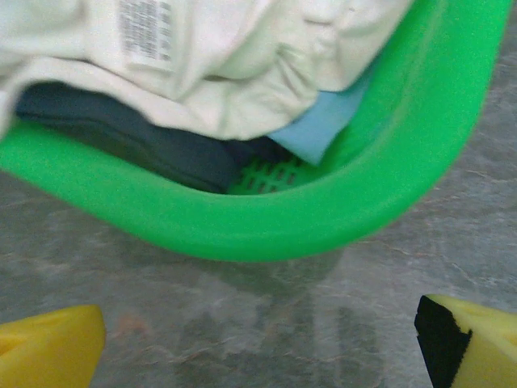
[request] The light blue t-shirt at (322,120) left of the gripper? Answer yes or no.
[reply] no
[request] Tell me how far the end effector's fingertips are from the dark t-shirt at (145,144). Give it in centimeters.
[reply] about 6.2 centimeters
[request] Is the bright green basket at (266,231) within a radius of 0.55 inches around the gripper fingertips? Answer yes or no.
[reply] no
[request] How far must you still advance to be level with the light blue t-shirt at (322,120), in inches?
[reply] about 3.9 inches
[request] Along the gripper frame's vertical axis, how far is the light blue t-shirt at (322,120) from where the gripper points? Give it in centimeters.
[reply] 3.4 centimeters up
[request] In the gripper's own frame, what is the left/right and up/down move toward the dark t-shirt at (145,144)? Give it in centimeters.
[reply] 3.6 centimeters left, 4.3 centimeters up
